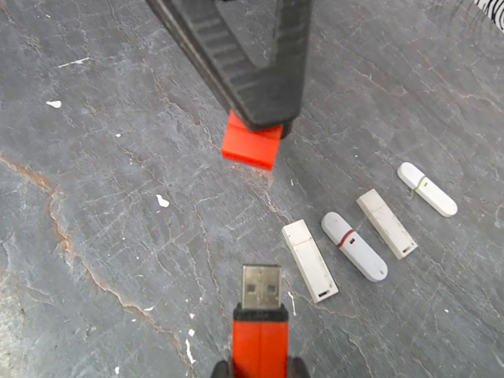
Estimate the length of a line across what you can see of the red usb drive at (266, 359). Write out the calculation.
Actual size ≈ 1.6 cm
Edges: (232, 359), (287, 360)
Size in pixels = √((287 - 232)² + (360 - 359)²) = 55 px
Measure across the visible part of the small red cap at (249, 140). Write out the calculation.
Actual size ≈ 1.6 cm
Edges: (225, 133), (278, 149)
Size in pixels = √((278 - 225)² + (149 - 133)²) = 55 px
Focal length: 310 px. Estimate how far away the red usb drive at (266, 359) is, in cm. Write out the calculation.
Distance = focal length · actual size / size in pixels = 310 · 1.6 / 55 = 9.0 cm
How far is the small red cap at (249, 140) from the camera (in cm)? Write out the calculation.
Distance = focal length · actual size / size in pixels = 310 · 1.6 / 55 = 9.0 cm
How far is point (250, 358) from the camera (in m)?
0.091
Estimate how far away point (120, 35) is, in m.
0.291
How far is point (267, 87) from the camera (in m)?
0.086
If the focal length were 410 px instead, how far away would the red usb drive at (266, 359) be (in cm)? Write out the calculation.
Distance = focal length · actual size / size in pixels = 410 · 1.6 / 55 = 11.9 cm
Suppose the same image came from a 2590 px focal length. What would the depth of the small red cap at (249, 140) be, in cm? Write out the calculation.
Distance = focal length · actual size / size in pixels = 2590 · 1.6 / 55 = 75.3 cm
